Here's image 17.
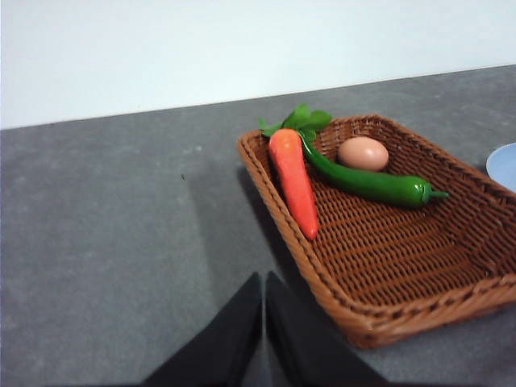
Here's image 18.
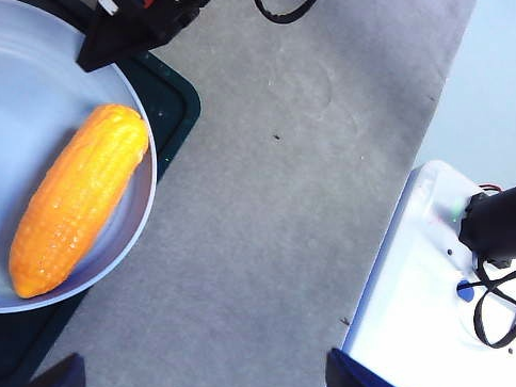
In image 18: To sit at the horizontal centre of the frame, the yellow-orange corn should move right.
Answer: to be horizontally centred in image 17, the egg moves left.
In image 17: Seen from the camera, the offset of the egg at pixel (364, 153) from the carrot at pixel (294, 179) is 3.3 inches to the right, 1.2 inches up and 2.1 inches forward.
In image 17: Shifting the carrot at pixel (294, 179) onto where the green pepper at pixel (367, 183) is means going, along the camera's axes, 3.0 inches to the right, 0.1 inches down and 0.5 inches forward.
